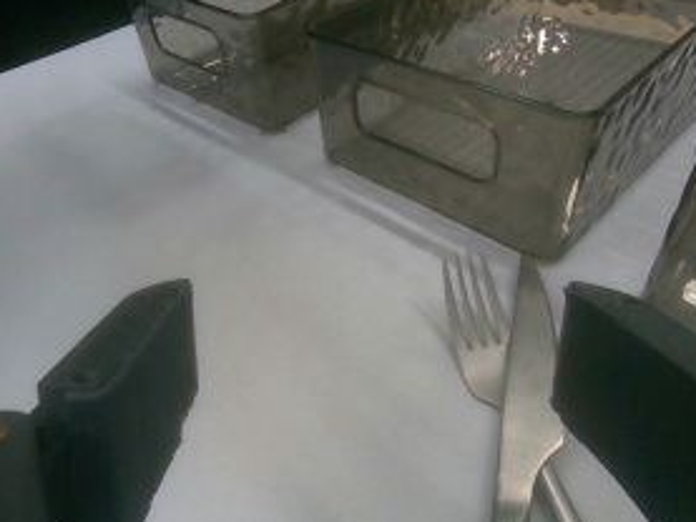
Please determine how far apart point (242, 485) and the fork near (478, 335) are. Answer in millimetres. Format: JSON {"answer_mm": 111}
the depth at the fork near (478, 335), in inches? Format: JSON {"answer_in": 9.0}
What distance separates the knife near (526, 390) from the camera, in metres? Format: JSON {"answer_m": 0.202}
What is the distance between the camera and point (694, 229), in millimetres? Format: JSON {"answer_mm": 191}
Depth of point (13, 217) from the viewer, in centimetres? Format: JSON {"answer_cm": 31.5}
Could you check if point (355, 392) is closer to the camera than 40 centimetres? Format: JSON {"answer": true}
